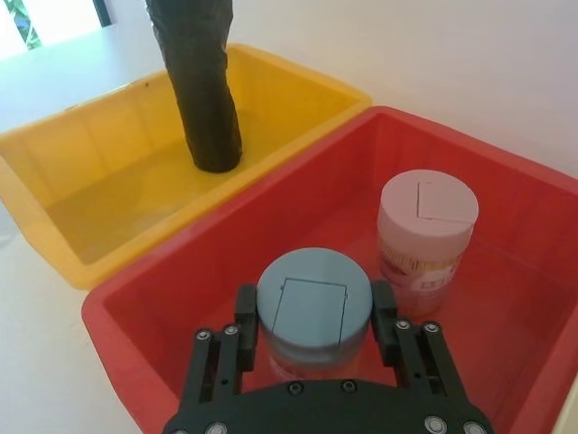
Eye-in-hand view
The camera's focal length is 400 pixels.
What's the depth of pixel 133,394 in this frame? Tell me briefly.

Roughly 6.2 in.

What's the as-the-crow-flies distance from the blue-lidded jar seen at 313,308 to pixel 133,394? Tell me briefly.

Somewhere around 3.1 in.

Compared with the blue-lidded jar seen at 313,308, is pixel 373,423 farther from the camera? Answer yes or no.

no

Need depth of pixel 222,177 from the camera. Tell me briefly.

Approximately 14.0 in.

